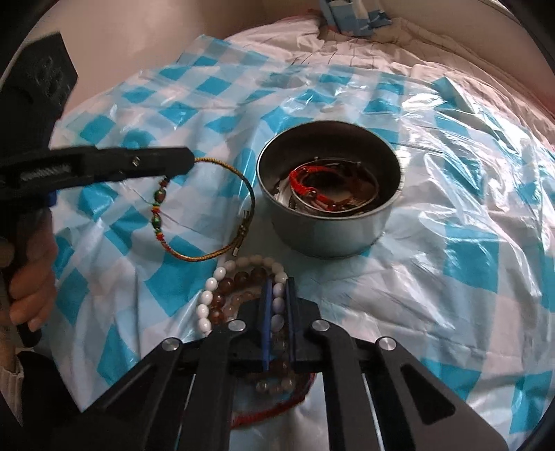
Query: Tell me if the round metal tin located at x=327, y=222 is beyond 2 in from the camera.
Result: Yes.
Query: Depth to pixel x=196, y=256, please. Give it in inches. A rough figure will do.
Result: Roughly 6 in.
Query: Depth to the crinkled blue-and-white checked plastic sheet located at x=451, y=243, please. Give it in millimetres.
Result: Roughly 119 mm.
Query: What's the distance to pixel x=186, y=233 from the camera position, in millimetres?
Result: Roughly 173 mm.
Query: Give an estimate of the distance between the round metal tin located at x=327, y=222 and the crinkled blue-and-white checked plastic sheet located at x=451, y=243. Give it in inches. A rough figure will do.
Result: Roughly 4 in.
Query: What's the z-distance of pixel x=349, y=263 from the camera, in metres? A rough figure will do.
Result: Roughly 0.14 m.
